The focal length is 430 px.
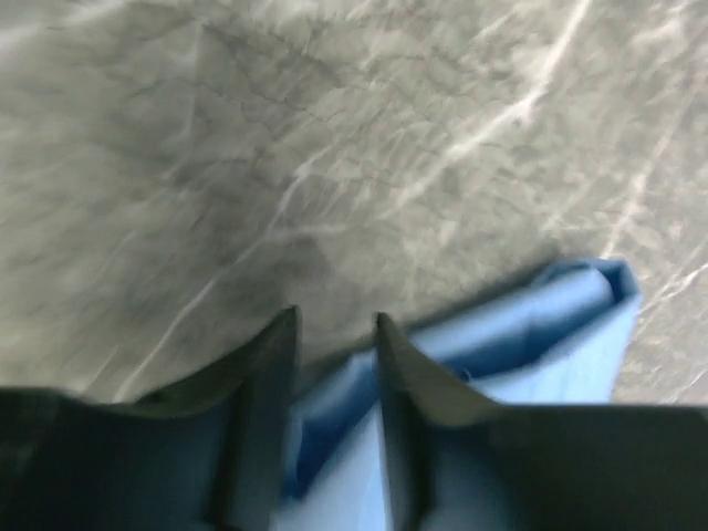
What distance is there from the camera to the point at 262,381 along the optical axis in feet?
0.345

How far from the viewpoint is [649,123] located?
214 mm

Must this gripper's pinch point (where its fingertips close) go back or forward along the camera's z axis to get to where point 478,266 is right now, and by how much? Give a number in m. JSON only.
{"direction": "forward", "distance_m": 0.049}

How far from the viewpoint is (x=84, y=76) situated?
98mm

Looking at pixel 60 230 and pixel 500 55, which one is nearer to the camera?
pixel 60 230

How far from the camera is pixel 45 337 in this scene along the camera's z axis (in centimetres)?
12.0

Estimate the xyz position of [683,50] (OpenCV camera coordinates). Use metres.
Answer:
(0.155, -0.102, 0.201)

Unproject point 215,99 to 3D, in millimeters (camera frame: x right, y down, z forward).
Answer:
(-36, -45, 114)

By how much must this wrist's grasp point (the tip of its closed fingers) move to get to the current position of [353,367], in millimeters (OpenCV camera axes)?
(6, 23, 29)

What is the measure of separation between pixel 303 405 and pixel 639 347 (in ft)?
1.012

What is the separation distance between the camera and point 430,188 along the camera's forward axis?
16.3 cm

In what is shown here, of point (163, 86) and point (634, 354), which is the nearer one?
point (163, 86)

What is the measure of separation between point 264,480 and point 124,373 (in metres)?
0.060

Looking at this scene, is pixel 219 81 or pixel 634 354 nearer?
pixel 219 81

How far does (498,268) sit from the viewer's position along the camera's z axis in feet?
0.675

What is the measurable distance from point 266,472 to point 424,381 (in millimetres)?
54

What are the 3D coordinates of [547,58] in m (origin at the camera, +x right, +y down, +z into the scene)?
(0.074, -0.080, 0.163)

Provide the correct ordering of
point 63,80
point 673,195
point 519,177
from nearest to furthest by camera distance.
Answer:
point 63,80 < point 519,177 < point 673,195

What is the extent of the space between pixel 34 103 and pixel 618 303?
0.248 m

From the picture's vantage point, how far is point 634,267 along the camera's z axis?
277 mm

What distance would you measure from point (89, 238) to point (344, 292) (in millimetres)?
86

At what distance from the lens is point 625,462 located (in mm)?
30

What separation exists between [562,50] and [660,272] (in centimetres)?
21.2

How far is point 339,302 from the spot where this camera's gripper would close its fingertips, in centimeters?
1.8

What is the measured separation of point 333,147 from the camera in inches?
5.37

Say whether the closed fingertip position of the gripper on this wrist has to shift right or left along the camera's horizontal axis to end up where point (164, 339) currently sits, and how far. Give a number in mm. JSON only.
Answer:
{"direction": "left", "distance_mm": 54}

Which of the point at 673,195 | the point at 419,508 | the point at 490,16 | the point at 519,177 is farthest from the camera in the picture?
the point at 673,195
